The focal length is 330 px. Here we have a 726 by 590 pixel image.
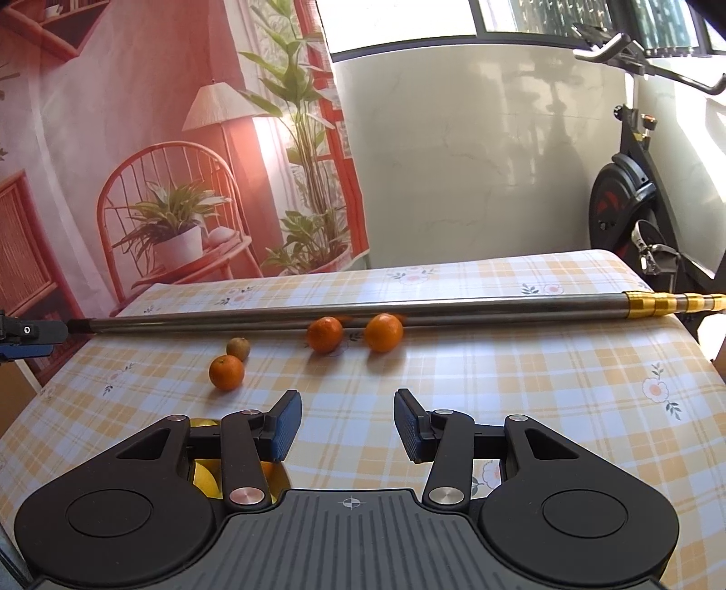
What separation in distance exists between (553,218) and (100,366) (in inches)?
62.16

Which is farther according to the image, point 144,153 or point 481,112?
point 481,112

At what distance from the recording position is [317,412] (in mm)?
287

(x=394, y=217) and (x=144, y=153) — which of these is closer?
(x=144, y=153)

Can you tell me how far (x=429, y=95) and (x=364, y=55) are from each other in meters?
0.312

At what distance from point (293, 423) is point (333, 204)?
112.2 cm

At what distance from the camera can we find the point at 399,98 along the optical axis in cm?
111.5

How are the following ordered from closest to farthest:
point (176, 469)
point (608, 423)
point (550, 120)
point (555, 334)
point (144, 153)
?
point (176, 469) < point (608, 423) < point (555, 334) < point (144, 153) < point (550, 120)

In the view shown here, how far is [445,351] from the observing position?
31.7cm

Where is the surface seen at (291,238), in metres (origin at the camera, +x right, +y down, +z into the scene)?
(-0.182, -0.257, 1.078)

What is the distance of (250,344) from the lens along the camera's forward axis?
0.397 metres

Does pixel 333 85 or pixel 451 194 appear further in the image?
pixel 451 194

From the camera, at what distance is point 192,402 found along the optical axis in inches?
12.86

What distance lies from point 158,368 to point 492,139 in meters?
1.347

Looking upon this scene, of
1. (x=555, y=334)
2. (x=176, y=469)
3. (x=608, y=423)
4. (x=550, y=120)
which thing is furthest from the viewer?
(x=550, y=120)

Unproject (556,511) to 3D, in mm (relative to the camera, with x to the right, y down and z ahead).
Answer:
(38, 35, 45)

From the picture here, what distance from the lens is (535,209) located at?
4.017 feet

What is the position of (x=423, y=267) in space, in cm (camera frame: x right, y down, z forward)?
(11.2, -7.4, 49.1)

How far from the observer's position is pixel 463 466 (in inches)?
2.63

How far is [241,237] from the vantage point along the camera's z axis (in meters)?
0.939

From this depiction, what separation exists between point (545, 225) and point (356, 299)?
1223mm

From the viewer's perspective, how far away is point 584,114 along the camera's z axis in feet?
3.074

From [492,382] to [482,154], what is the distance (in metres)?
1.217
